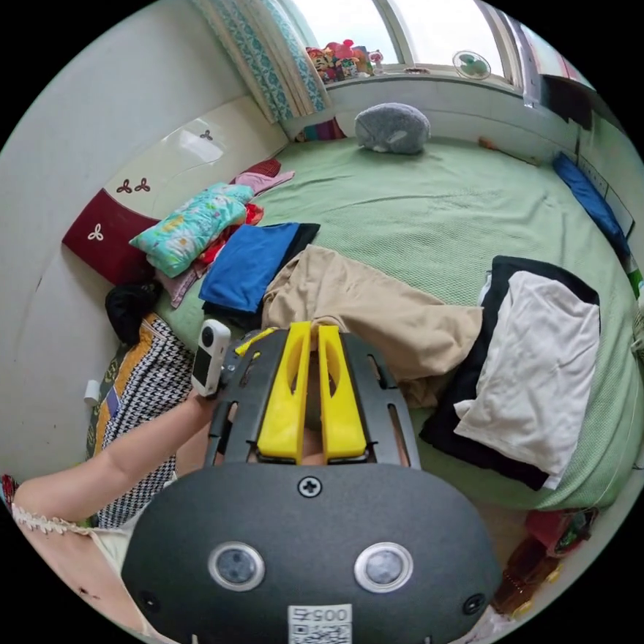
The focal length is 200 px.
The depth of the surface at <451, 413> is 28.6 cm.
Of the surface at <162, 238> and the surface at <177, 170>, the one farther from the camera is the surface at <177, 170>.
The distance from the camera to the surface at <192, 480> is 4.0 cm.
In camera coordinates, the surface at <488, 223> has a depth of 48.7 cm.
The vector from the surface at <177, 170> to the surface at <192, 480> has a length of 149.9 cm.
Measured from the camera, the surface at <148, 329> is 75.7 cm away.
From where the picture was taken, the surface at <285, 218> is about 83.0 cm away.
